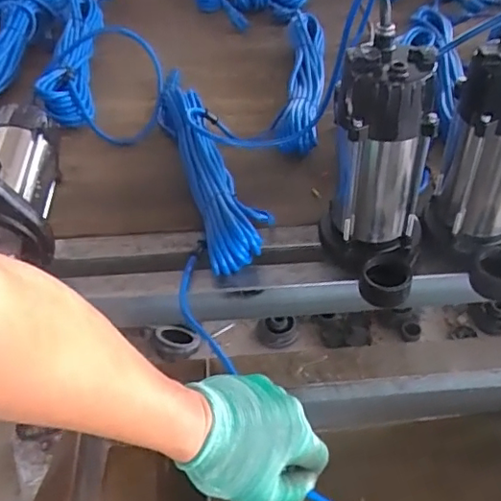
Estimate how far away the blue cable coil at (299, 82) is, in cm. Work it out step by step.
Edge pixels: (309, 13), (291, 152)
Real span ≈ 22.2 cm
Span in the image = √((309 - 291)² + (152 - 13)²) = 140 px
Focal length ≈ 570 px
Distance from the camera = focal length · real span / span in the image = 570 · 22.2 / 140 = 90.4 cm
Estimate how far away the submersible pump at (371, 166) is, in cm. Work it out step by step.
Edge pixels: (394, 30), (364, 300)
Real span ≈ 28.2 cm
Span in the image = √((394 - 364)² + (300 - 30)²) = 272 px
Distance from the camera = focal length · real span / span in the image = 570 · 28.2 / 272 = 59.1 cm
